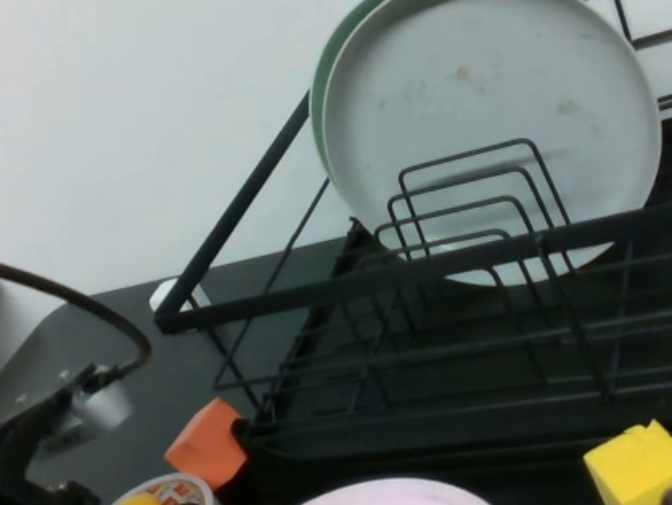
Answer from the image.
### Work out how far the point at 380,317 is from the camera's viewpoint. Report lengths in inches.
24.4

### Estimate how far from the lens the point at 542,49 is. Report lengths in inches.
21.3

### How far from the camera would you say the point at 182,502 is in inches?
22.2

